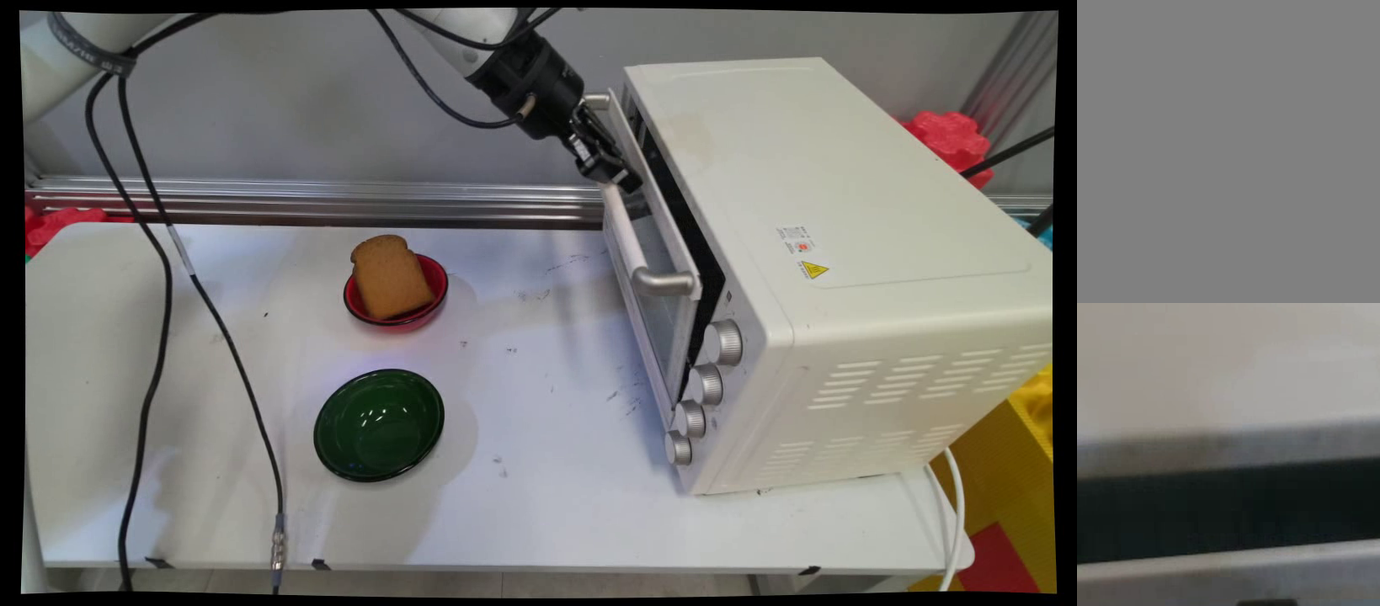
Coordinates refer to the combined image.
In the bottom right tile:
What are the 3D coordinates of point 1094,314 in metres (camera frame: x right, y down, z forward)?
(-0.033, -0.035, 0.208)

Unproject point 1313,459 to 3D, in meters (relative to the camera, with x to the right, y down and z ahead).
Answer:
(0.021, 0.001, 0.209)

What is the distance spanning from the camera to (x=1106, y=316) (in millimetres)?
208

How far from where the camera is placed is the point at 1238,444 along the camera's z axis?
7.84 inches

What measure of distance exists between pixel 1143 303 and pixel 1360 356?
55mm

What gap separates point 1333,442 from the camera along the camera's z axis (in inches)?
8.09

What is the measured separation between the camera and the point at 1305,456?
0.678 ft

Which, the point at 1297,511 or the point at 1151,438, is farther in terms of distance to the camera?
the point at 1297,511

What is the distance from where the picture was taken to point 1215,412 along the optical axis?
19.6 centimetres

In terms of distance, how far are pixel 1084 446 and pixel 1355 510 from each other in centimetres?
7.6

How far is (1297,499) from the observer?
8.61 inches

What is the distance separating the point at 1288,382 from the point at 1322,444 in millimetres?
17

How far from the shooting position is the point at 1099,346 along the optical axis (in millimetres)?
203

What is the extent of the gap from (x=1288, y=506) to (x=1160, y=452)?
0.041m

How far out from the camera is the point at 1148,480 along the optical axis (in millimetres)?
206

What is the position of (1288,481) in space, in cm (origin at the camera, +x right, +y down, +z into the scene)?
(1.5, 0.7, 21.5)

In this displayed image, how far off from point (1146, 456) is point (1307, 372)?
0.044m

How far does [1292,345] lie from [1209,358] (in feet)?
0.068

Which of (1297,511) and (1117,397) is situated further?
(1297,511)

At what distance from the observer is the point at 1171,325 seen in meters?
0.209
